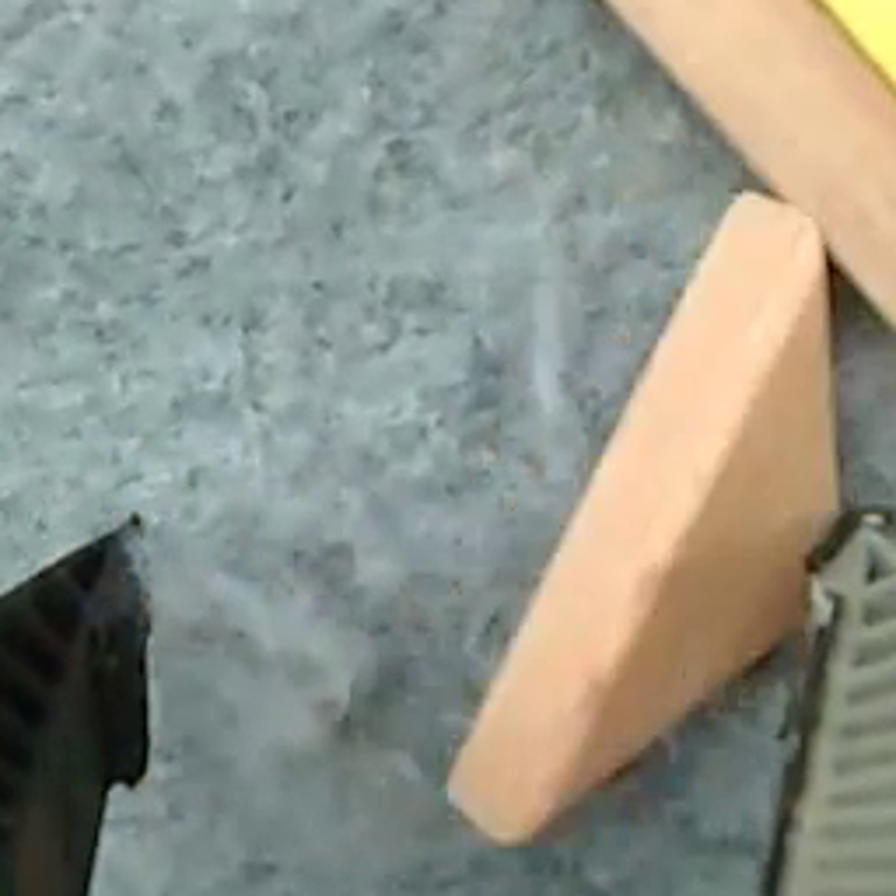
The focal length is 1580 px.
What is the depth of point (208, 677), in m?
0.13
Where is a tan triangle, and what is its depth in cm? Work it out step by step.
Location: (677, 516)
Edges: (569, 806), (828, 278)
Apparent size = √((828 - 569)² + (806 - 278)²) = 588 px
Actual size ≈ 4.2 cm
Depth = focal length · actual size / apparent size = 1580 · 4.2 / 588 = 11.3 cm
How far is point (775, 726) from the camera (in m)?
0.13
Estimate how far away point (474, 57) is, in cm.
11.0
